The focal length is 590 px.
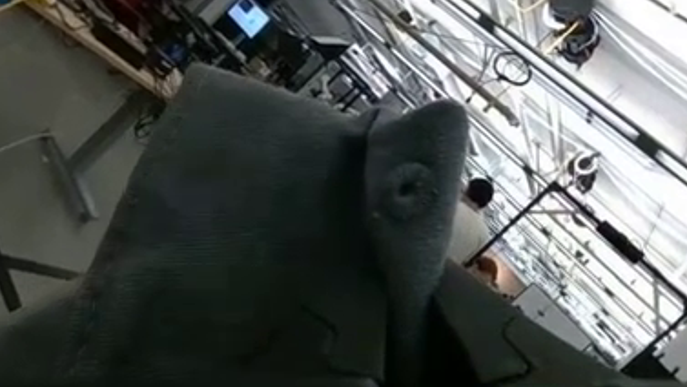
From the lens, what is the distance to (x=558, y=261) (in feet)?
14.02

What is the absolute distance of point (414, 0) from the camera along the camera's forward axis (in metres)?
5.25

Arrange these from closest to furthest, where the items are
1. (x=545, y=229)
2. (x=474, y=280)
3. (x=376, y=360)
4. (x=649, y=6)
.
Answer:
(x=376, y=360), (x=474, y=280), (x=649, y=6), (x=545, y=229)

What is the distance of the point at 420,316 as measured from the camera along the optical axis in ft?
0.27

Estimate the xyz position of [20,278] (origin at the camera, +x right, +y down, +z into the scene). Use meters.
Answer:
(-1.251, 0.328, 2.258)

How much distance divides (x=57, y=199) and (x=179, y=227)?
3179 millimetres

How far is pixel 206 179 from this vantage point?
95 millimetres

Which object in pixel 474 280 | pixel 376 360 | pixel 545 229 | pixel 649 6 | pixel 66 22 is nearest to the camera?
pixel 376 360

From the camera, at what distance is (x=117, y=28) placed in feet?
8.91

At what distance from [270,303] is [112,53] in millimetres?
2657

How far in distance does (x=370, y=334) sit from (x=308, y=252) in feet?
0.09

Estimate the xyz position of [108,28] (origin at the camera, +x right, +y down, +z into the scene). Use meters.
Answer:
(-1.078, -0.756, 2.624)

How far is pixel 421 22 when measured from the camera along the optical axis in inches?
208.47

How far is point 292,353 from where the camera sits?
65mm

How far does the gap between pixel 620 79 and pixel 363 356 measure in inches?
187.69

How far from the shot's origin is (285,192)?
0.313ft

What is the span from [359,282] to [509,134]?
5186 mm

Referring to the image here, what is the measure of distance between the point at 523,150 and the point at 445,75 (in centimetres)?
99.5

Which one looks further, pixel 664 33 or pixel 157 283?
pixel 664 33

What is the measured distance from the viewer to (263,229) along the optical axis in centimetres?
9.4

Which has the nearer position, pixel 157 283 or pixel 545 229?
pixel 157 283

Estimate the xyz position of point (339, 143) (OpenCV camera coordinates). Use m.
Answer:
(-0.001, -0.008, 0.099)
